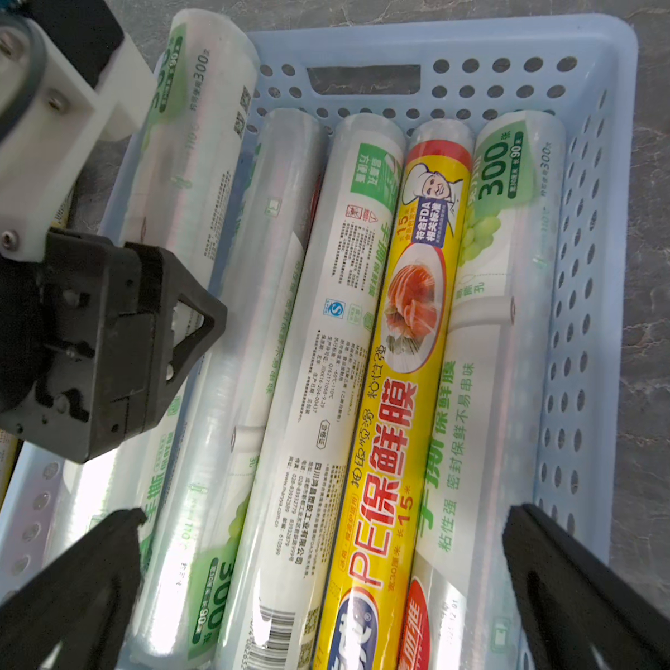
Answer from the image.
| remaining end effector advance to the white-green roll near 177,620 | 0.045 meters |
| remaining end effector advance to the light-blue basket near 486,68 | 0.172 meters |
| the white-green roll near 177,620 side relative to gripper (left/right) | left |
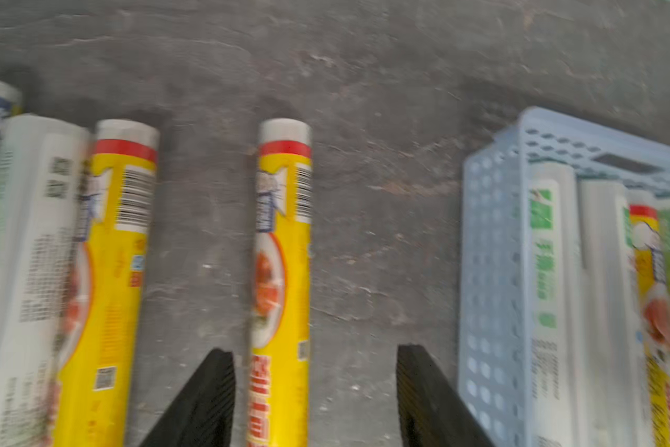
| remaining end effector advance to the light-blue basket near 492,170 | 0.192 meters |
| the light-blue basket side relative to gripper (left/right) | right |
